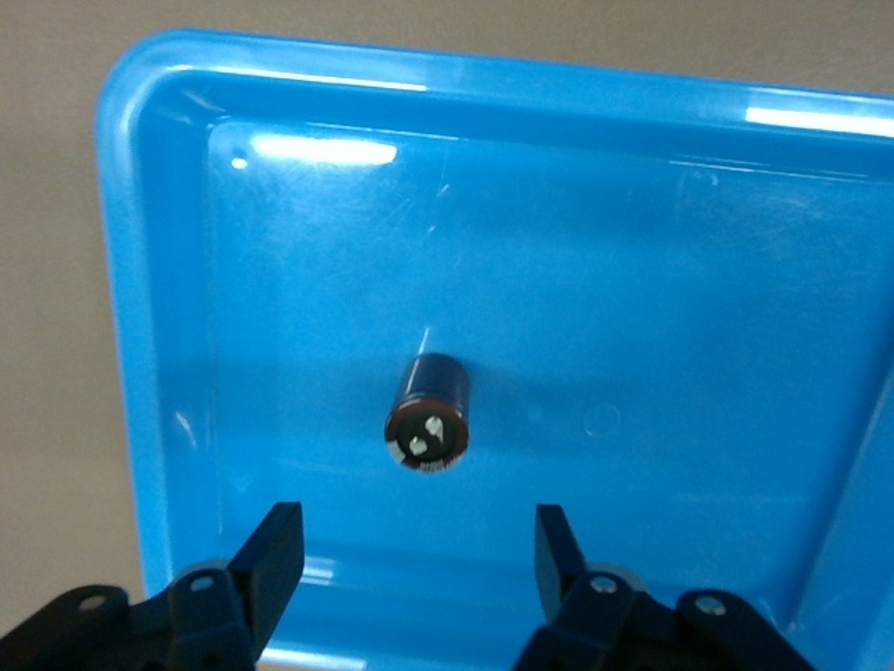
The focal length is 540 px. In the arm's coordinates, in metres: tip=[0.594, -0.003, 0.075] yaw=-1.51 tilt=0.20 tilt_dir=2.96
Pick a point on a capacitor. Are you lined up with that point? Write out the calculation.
Capacitor: at (429, 415)
Going straight down, the gripper lands at: (436, 430)
Offset right in the picture ≈ 0.002 m
Offset up in the picture ≈ 0.028 m
Picture right, in the arm's axes = (cos(yaw), sin(yaw)) = (cos(-1.51), sin(-1.51)) = (0.061, -0.998)
Picture up, in the arm's axes = (-sin(yaw), cos(yaw)) = (0.998, 0.061)
Move = offset right × picture right + offset up × picture up = 0.002 × (0.061, -0.998) + 0.028 × (0.998, 0.061) = (0.028, 0.000) m
Target = tip + move = (0.594, -0.003) + (0.028, 0.000) = (0.622, -0.003) m
Length of the move = √(0.028² + 0.000²) = 0.028 m
Lined up (within 0.02 m)? 0.028 ≥ 0.02, so no
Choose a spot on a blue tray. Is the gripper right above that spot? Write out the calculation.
Blue tray: at (671, 210)
Going straight down, the gripper lands at: (436, 430)
Offset right in the picture ≈ 0.093 m
Offset up in the picture ≈ 0.095 m
Picture right, in the arm's axes = (cos(yaw), sin(yaw)) = (cos(-1.51), sin(-1.51)) = (0.061, -0.998)
Picture up, in the arm's axes = (-sin(yaw), cos(yaw)) = (0.998, 0.061)
Move = offset right × picture right + offset up × picture up = 0.093 × (0.061, -0.998) + 0.095 × (0.998, 0.061) = (0.100, -0.087) m
Target = tip + move = (0.594, -0.003) + (0.100, -0.087) = (0.694, -0.090) m
Length of the move = √(0.100² + (-0.087)²) = 0.133 m
Lined up (within 0.02 m)? 0.133 ≥ 0.02, so no
